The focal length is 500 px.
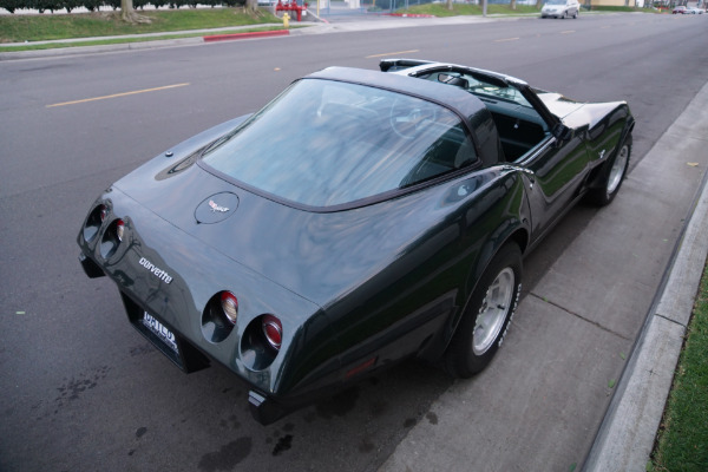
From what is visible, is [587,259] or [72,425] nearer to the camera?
[72,425]

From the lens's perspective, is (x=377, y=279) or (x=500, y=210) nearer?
(x=377, y=279)

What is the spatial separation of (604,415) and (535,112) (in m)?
2.19

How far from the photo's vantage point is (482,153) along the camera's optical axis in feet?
8.78

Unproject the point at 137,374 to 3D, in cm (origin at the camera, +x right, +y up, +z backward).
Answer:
(-115, -74, -266)

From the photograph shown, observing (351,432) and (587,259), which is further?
(587,259)

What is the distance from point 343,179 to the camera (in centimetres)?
239

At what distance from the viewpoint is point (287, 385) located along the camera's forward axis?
1.72 m

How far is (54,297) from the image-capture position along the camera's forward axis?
10.6 feet

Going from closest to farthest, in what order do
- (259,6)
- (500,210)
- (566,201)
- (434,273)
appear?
(434,273)
(500,210)
(566,201)
(259,6)

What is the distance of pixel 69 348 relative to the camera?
9.28 feet

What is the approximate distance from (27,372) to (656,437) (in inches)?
123

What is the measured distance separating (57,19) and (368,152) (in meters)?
17.9

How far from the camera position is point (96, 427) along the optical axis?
92.4 inches

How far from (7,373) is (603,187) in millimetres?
4695

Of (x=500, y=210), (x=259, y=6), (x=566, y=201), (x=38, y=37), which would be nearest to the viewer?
(x=500, y=210)

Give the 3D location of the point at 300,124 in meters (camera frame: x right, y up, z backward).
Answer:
(-0.30, 0.62, -2.79)

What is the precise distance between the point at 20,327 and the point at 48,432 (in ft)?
3.05

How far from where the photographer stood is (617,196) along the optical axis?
5.21 m

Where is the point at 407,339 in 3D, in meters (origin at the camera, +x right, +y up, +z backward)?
(0.23, -0.43, -2.11)

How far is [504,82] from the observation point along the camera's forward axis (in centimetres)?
320

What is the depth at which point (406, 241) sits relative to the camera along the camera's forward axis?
2.08 metres

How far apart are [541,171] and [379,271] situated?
1.72 meters
